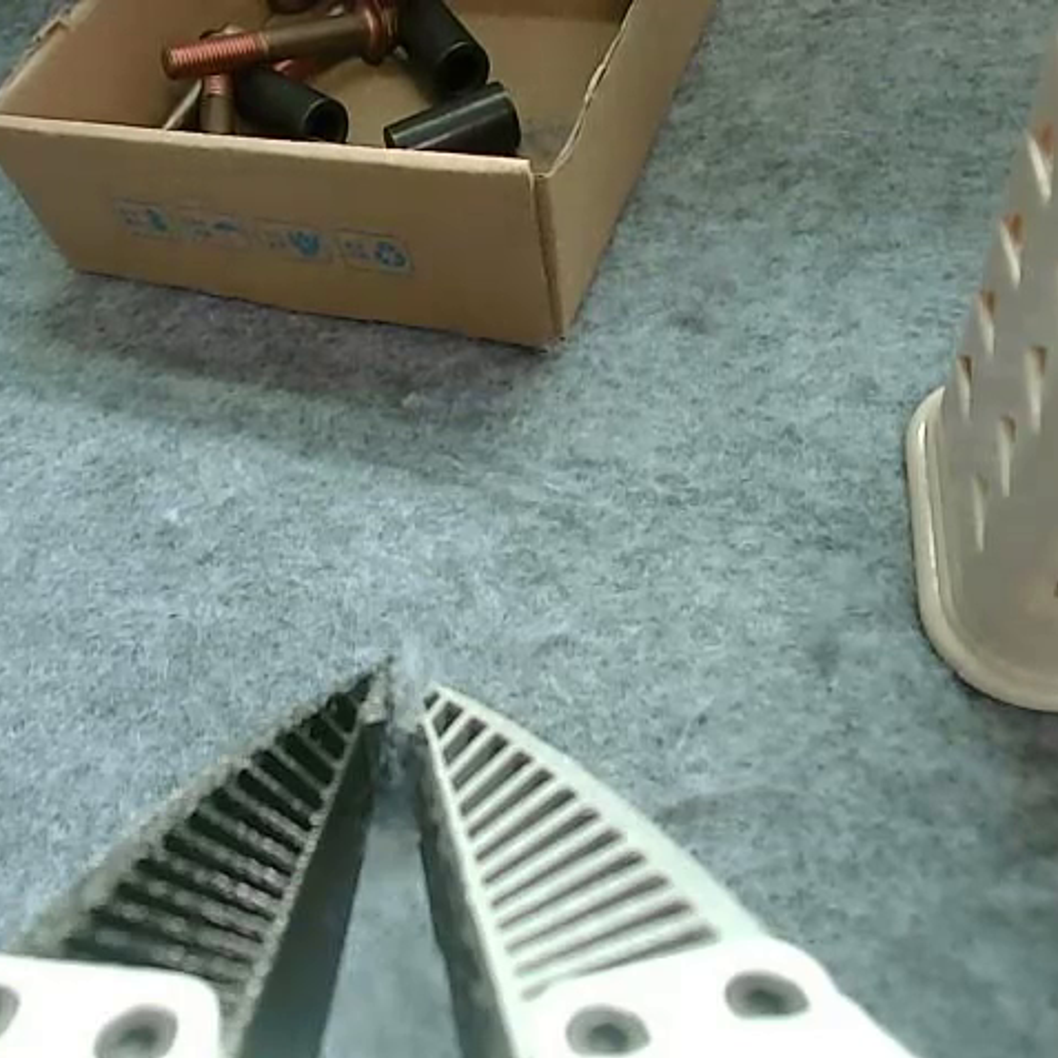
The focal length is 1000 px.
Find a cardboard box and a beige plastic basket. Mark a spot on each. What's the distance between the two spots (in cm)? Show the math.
Cardboard box: pixel (473, 245), depth ≈ 21.6 cm
Beige plastic basket: pixel (1025, 449), depth ≈ 14.5 cm
Gap across the image ≈ 9.1 cm
Depth gap = 21.6 - 14.5 = 7.1 cm
Total distance = √(gap across the image² + depth gap²) = √(9.1² + 7.1²) = 11.5 cm
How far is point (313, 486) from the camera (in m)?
0.231
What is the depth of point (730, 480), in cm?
21.0
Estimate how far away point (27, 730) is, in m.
0.210
